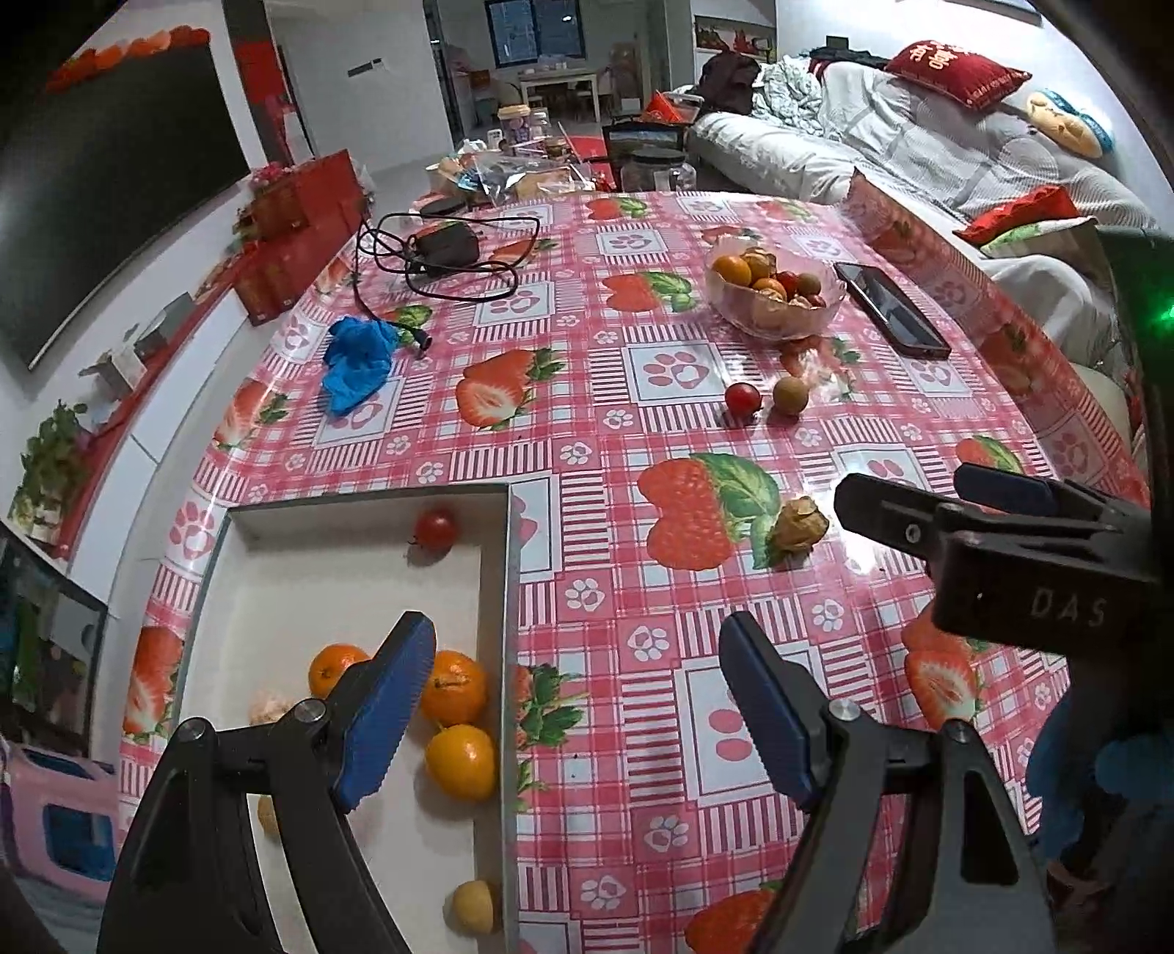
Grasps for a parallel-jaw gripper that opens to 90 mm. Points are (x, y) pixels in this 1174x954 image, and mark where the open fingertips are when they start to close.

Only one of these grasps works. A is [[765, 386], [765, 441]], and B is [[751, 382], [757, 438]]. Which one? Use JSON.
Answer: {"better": "B", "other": "slips"}

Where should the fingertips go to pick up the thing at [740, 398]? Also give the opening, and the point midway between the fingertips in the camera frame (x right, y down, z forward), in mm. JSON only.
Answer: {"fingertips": [[721, 382], [762, 435]], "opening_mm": 55, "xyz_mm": [112, -63, 285]}

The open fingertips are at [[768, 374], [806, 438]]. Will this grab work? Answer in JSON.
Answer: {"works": true}

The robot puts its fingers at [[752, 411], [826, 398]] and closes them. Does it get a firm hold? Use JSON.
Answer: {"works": false, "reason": "blocked"}

